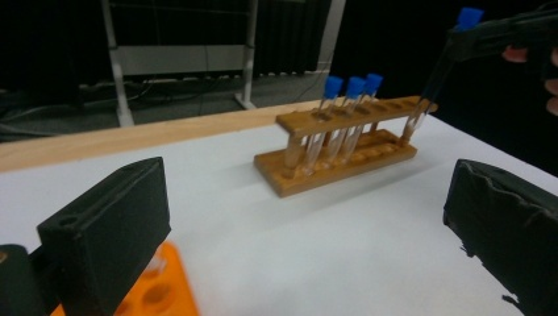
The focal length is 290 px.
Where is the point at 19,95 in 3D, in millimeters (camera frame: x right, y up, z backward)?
(-1476, 359, -1611)

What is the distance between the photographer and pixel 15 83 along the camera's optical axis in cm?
148.0

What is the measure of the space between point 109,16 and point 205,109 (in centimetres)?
70.2

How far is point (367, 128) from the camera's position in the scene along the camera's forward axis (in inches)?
19.07

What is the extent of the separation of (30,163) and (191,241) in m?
0.24

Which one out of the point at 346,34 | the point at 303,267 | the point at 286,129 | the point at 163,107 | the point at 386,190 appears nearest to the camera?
the point at 303,267

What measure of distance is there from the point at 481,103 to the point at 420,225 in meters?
0.82

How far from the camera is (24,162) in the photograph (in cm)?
33.6

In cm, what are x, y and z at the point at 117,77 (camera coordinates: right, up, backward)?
(-82.8, 41.9, -145.8)

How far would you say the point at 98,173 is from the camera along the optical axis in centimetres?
31.0

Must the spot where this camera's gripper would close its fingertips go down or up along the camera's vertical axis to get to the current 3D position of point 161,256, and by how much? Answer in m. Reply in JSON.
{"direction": "down", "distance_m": 0.055}

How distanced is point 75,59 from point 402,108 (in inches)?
81.17

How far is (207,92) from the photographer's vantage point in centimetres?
205.3

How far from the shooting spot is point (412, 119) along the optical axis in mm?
394

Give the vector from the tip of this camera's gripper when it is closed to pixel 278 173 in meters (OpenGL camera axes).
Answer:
(-0.010, -0.009, -0.216)

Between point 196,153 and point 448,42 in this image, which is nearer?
point 448,42

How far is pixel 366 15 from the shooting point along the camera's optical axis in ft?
4.26

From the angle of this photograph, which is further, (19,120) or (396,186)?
(19,120)

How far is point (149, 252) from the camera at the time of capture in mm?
76

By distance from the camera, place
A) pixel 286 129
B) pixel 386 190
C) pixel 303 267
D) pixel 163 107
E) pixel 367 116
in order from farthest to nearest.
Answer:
pixel 163 107 → pixel 386 190 → pixel 367 116 → pixel 286 129 → pixel 303 267

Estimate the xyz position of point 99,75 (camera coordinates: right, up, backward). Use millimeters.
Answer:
(-1188, 548, -1875)

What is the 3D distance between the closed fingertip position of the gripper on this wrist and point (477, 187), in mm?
58

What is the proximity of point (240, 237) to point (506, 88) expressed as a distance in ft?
3.18

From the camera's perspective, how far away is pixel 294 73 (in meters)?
2.68

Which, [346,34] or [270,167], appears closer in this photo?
[270,167]

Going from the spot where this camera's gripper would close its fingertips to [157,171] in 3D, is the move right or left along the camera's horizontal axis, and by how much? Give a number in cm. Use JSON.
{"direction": "left", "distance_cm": 4.3}

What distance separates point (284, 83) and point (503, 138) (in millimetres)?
1795
